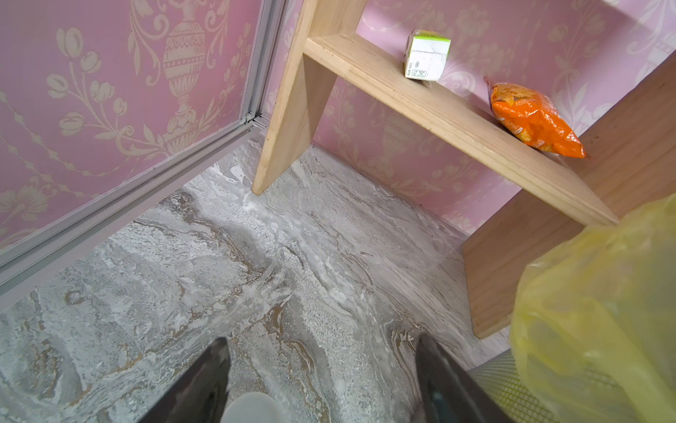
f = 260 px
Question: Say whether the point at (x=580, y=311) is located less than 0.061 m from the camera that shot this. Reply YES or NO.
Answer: NO

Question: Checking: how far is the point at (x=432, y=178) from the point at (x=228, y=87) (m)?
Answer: 0.460 m

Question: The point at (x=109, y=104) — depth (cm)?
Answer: 27.4 cm

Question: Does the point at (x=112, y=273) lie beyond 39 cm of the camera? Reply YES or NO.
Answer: NO

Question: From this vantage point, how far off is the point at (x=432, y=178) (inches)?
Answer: 22.8 in

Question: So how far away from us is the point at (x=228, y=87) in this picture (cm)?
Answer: 47.9 cm

